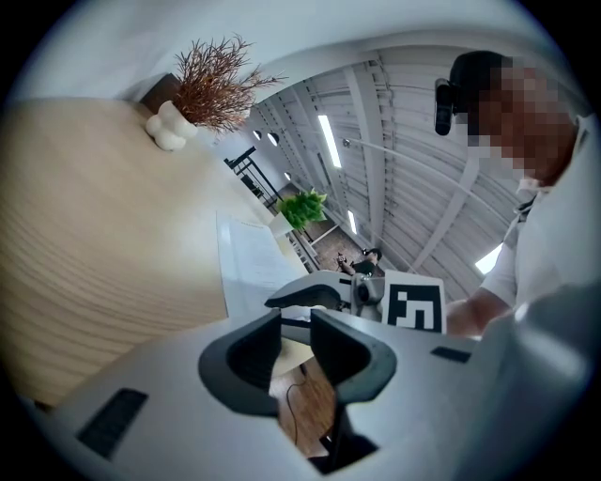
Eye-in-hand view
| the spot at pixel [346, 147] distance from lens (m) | 2.19 |
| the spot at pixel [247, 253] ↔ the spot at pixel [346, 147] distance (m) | 2.71 |
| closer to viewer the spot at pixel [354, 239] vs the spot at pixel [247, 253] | spot at pixel [247, 253] |
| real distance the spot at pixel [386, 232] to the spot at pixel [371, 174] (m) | 2.10 |
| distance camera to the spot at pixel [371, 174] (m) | 2.45 |
